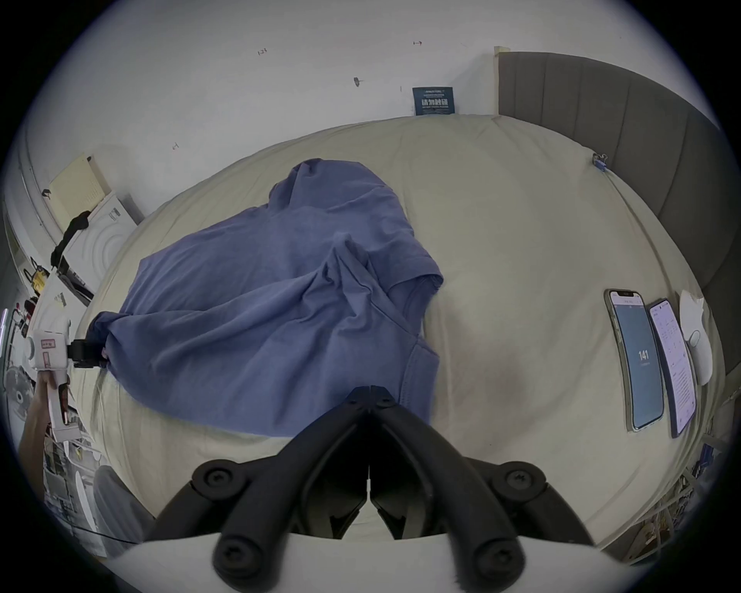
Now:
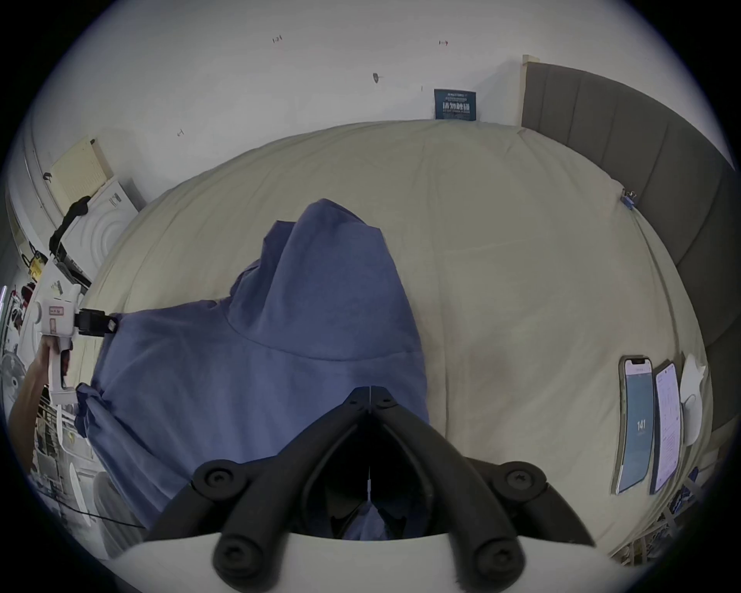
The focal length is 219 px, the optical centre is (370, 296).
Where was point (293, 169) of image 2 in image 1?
[285, 168]
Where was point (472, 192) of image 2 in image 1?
[444, 168]
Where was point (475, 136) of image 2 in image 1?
[451, 125]
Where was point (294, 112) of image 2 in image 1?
[281, 120]
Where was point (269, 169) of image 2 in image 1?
[263, 170]
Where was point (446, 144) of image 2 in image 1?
[422, 134]
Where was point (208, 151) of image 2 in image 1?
[201, 163]
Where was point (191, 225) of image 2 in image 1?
[193, 224]
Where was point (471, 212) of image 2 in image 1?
[443, 182]
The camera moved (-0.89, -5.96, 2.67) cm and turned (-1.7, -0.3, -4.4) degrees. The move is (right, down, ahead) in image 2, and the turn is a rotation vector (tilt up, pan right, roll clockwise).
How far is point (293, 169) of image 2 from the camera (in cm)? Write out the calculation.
Match in image 1: (285, 168)
Lens distortion: too large to triangulate
Estimated depth: about 41.0 cm
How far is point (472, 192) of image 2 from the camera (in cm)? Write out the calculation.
Match in image 1: (444, 168)
Lens distortion: too large to triangulate
Estimated depth: about 27.7 cm
